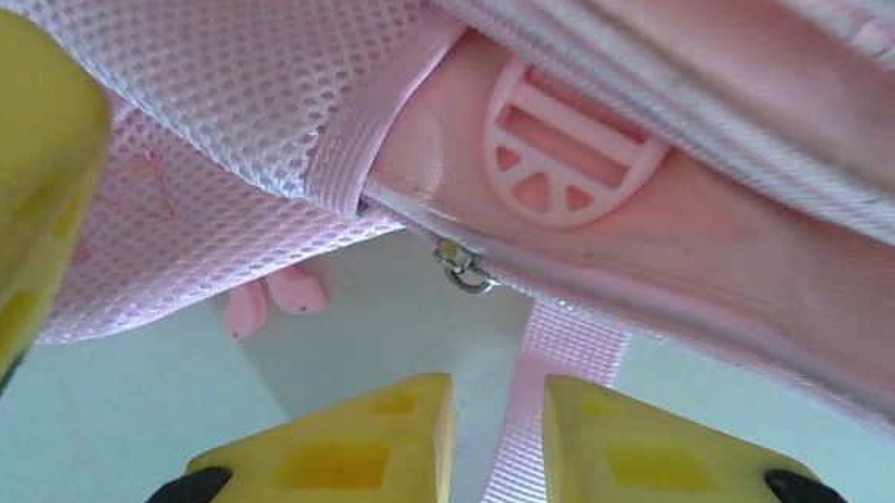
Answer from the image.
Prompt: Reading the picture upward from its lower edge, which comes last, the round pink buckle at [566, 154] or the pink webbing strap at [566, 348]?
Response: The round pink buckle

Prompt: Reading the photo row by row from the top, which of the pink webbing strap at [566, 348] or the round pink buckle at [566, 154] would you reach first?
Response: The round pink buckle

